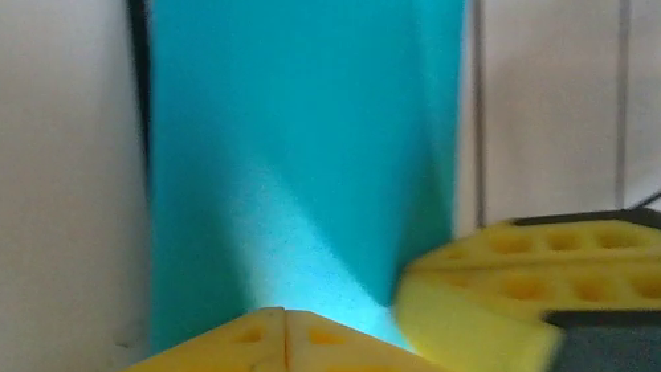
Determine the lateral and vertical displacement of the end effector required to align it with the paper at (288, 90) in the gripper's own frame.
0.1 inches to the right, 1.3 inches up
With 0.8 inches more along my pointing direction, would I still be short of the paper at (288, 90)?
yes
